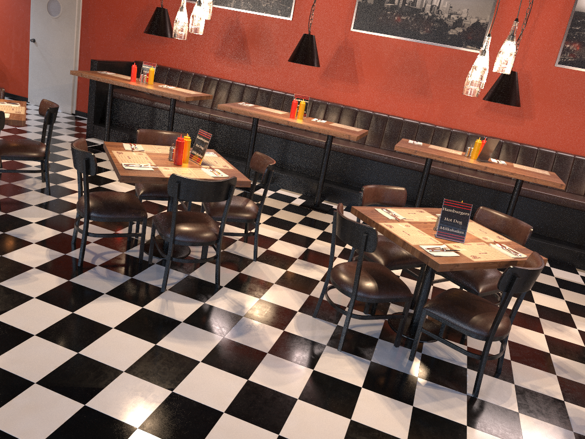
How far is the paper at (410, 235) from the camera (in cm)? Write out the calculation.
Opposite edges: (379, 223), (441, 244)
Real span ~ 43.7 cm
Span in the image = sqrt((441 - 379)**2 + (244 - 223)**2) = 65 px
Focal length ~ 510 px
Depth = focal length * real span / span in the image = 510 * 43.7 / 65 = 342.9 cm
